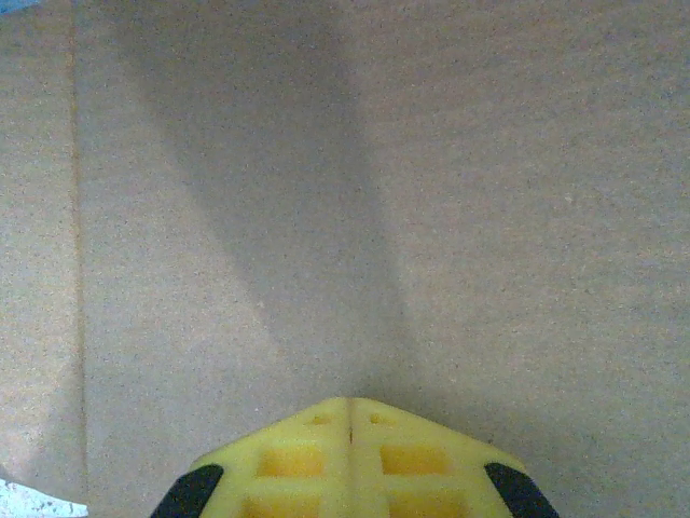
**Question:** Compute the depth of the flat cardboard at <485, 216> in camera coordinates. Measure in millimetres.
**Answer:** The estimated depth of the flat cardboard at <485, 216> from the camera is 88 mm.

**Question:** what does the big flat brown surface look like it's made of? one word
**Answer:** cardboard

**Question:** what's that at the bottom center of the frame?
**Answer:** gripper fingers, closed together

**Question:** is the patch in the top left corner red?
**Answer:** no, it's blue

